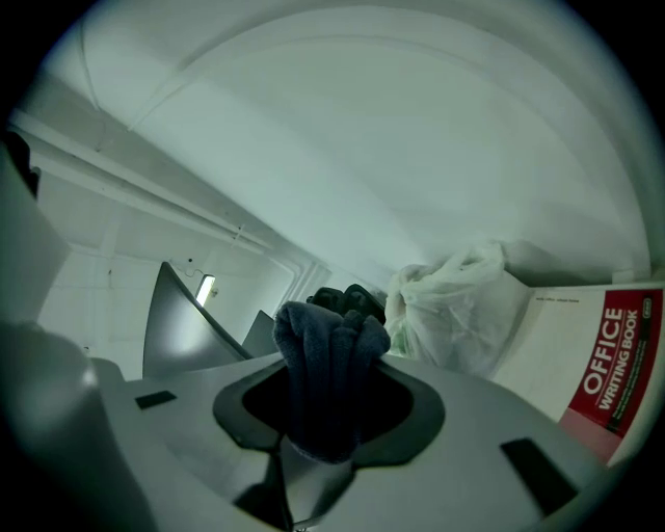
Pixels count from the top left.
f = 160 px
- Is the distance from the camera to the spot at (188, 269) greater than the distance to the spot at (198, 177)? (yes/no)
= yes
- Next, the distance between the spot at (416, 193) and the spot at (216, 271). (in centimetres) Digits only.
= 342
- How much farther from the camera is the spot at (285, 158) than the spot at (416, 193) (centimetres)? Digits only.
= 9
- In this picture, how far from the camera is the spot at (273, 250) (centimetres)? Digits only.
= 320
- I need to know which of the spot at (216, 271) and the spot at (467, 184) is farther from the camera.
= spot at (216, 271)
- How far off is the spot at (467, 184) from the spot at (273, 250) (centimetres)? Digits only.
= 339
